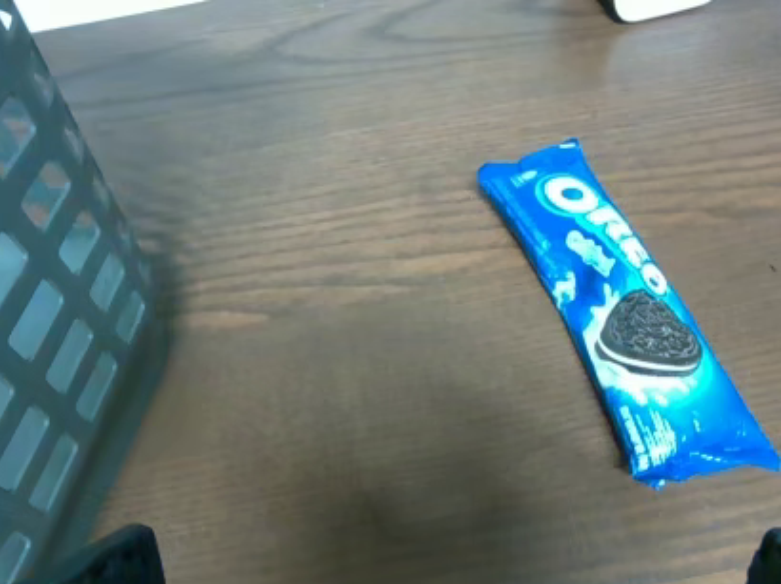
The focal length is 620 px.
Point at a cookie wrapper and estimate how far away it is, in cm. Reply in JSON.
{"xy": [688, 434], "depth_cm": 24.2}
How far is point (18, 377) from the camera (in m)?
0.195
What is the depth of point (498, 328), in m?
0.303
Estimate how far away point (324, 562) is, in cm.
24.7
